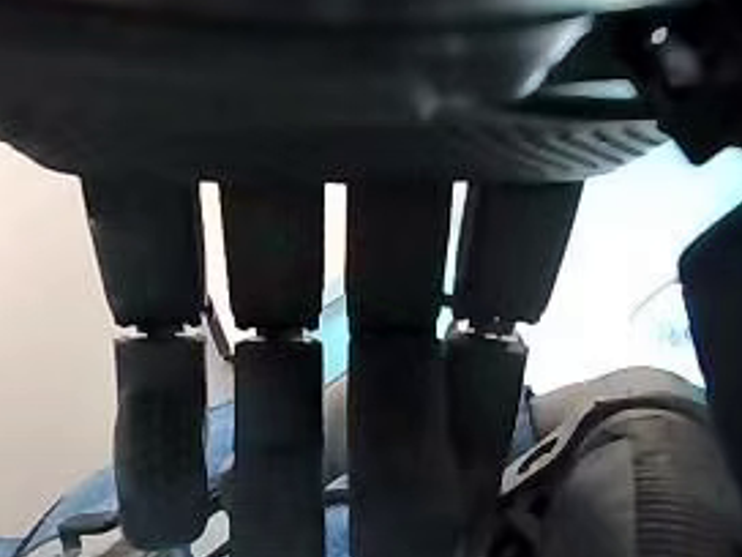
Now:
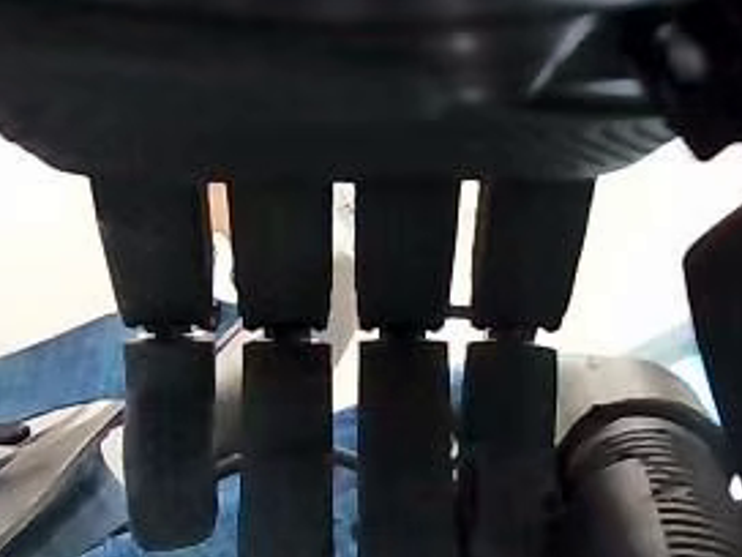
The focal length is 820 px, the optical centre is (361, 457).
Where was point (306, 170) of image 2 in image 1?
on the gripper
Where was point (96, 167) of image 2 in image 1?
on the gripper
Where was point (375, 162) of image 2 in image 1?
on the gripper
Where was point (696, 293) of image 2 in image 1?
on the gripper
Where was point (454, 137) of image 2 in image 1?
on the gripper
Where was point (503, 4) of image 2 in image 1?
on the gripper
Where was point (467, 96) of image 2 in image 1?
on the gripper
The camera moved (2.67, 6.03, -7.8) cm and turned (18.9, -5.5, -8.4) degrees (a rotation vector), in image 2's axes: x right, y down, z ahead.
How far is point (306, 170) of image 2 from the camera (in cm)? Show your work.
Same point in image 1: it moves with the camera, so can't triangulate
Estimated depth ~ 8.4 cm
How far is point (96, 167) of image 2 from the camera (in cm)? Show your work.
Same point in image 1: it moves with the camera, so can't triangulate
Estimated depth ~ 8.5 cm
